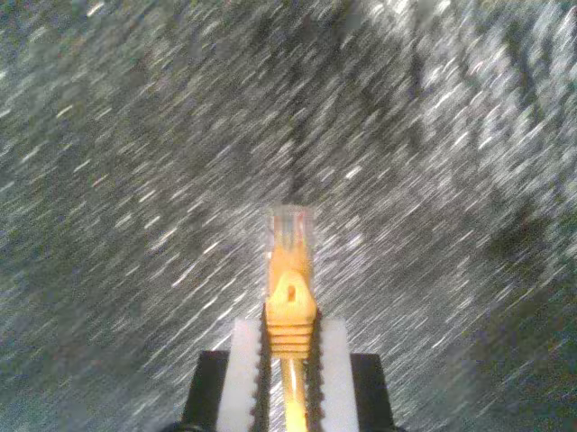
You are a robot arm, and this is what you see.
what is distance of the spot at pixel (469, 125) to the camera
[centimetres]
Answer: 23.3 centimetres
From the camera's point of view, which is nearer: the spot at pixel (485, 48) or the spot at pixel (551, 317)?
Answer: the spot at pixel (485, 48)
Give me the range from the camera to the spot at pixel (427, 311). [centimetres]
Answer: 26.0 centimetres
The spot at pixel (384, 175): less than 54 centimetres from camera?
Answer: yes
